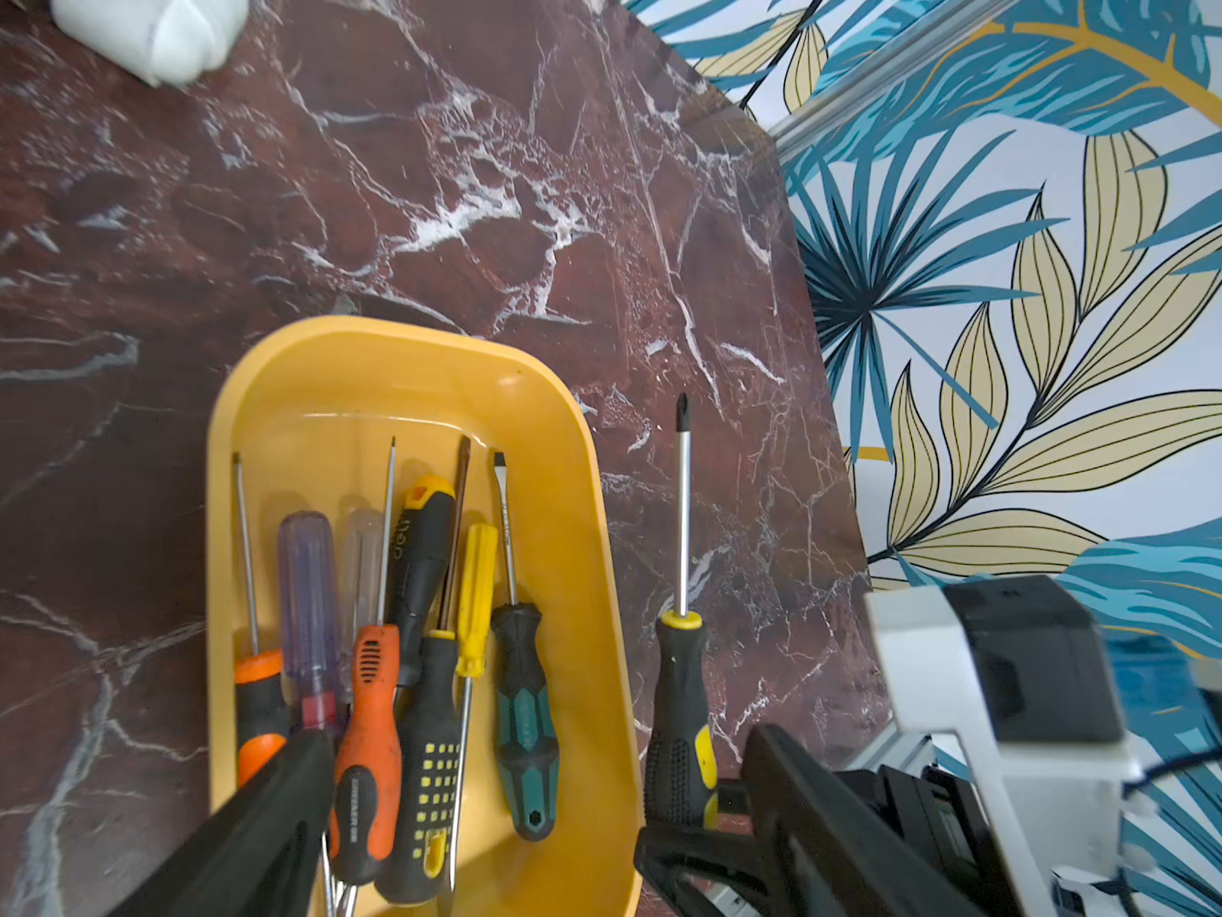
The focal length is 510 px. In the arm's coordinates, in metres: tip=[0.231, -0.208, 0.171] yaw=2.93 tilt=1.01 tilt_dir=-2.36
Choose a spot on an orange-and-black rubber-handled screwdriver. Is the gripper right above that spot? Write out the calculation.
Orange-and-black rubber-handled screwdriver: pixel (260, 708)
Spot straight below the gripper: (297, 690)
Error right in the picture ≈ -0.013 m
Error up in the picture ≈ -0.005 m
Picture right, in the arm's axes = (cos(yaw), sin(yaw)) = (cos(2.93), sin(2.93)) = (-0.978, 0.210)
Picture up, in the arm's axes = (-sin(yaw), cos(yaw)) = (-0.210, -0.978)
Move = error right × picture right + error up × picture up = -0.013 × (-0.978, 0.210) + (-0.005) × (-0.210, -0.978) = (0.014, 0.002) m
Goal = tip + move = (0.231, -0.208) + (0.014, 0.002) = (0.245, -0.206) m
Distance to move = √(0.014² + 0.002²) = 0.014 m
Lined up (within 0.02 m)? 0.014 < 0.02, so yes
